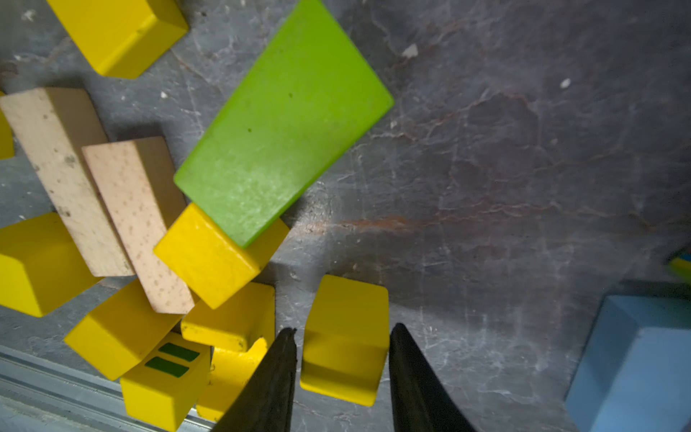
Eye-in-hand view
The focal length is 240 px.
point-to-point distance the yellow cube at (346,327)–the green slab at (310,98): 7.2 cm.
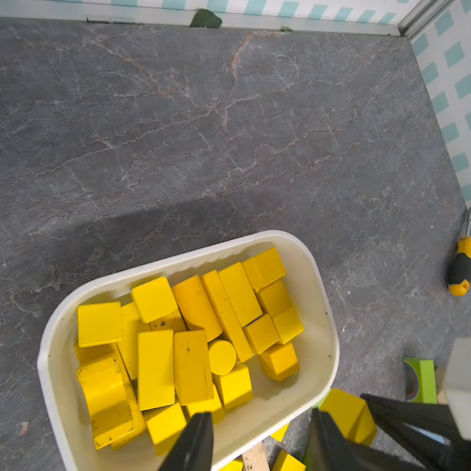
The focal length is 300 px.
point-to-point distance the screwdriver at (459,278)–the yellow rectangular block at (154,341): 48.0 cm.
